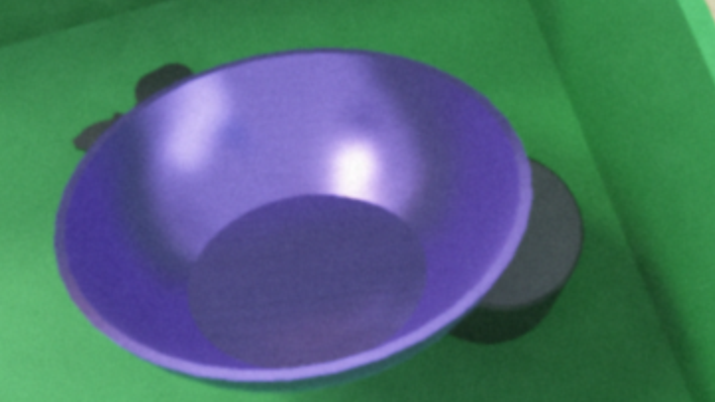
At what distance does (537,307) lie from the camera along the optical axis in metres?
0.399

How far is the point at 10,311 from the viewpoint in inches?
17.12

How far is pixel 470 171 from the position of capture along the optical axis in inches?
15.25

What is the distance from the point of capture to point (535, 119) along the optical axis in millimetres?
460

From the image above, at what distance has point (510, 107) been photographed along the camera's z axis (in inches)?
18.17

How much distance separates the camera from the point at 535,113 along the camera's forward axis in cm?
46.1

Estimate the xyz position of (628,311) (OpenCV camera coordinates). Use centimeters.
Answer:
(8.9, 3.6, 43.8)

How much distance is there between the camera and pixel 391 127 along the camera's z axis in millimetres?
408

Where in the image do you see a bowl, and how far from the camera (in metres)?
(294, 218), 0.406 metres

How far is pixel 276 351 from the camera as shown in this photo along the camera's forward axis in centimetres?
36.9
